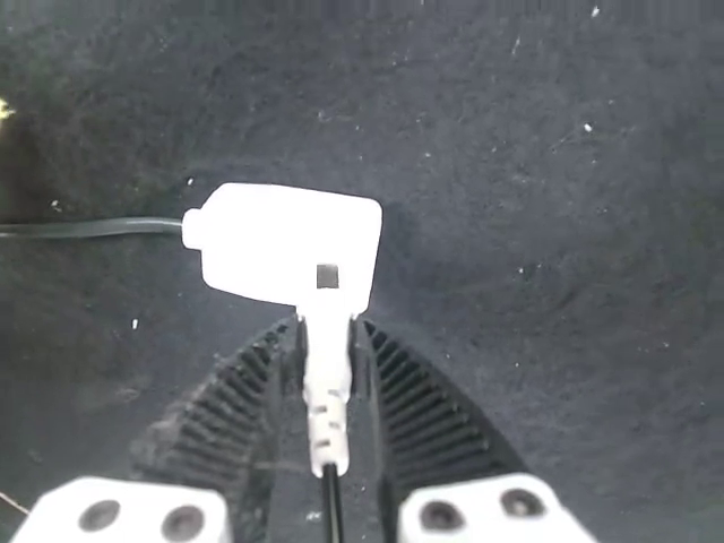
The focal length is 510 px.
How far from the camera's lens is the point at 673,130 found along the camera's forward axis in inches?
5.39

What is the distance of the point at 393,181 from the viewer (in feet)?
0.483

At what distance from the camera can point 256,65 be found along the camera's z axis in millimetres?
133

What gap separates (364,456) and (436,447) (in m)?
0.122

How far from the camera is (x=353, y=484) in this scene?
0.212 metres

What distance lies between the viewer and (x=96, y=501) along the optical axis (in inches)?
2.93

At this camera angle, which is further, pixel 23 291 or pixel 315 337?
pixel 23 291

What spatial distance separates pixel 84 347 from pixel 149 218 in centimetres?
6.1

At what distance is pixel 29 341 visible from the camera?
0.601 ft

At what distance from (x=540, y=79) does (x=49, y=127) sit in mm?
133

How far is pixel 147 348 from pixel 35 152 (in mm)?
73

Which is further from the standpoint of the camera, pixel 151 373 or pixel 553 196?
pixel 151 373

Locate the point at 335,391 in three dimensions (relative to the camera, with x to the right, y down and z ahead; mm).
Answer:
(-5, 30, 119)

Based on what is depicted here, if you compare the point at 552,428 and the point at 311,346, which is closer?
the point at 311,346

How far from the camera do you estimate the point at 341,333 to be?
127mm

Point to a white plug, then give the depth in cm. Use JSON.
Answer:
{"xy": [289, 242], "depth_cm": 14.0}

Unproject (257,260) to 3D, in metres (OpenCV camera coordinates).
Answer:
(-0.028, -0.001, 0.144)

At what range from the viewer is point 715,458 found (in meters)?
0.197
